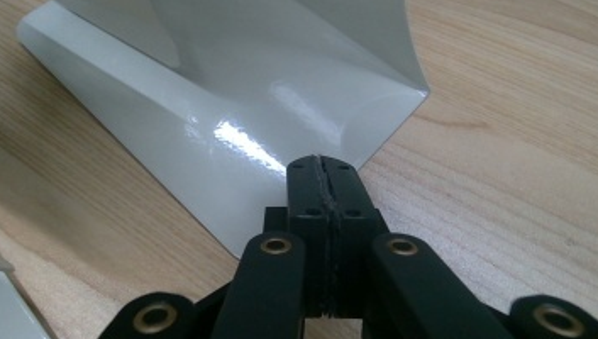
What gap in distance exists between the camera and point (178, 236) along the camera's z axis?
0.109 m

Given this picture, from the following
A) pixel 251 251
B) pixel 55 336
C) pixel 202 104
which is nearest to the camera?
pixel 251 251

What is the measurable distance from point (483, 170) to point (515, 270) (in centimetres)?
3.1

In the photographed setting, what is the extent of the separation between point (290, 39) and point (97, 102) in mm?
73

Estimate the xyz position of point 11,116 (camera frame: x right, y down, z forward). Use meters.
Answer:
(-0.101, -0.019, 0.125)

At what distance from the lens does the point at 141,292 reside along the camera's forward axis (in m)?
0.102

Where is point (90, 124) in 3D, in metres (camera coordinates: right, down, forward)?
(-0.072, -0.015, 0.124)

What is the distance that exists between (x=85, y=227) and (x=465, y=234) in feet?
0.376

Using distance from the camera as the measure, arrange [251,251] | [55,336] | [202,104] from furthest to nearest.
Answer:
[202,104] → [55,336] → [251,251]

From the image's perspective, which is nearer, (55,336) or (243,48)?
(55,336)

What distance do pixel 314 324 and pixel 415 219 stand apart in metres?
0.043

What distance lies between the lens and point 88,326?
98mm

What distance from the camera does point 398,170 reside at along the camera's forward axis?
11.8 centimetres

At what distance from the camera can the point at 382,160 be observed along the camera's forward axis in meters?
0.119

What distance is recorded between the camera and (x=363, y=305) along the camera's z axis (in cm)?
7.7

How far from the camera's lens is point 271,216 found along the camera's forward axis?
0.287 feet

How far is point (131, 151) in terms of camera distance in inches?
4.73

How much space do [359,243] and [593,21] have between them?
0.141 m

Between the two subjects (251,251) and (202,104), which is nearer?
(251,251)

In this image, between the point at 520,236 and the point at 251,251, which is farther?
the point at 520,236

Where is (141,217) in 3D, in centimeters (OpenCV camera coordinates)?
(-4.8, 1.5, 11.1)

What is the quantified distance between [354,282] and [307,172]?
3.0 centimetres

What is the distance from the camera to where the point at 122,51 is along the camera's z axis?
0.137 meters
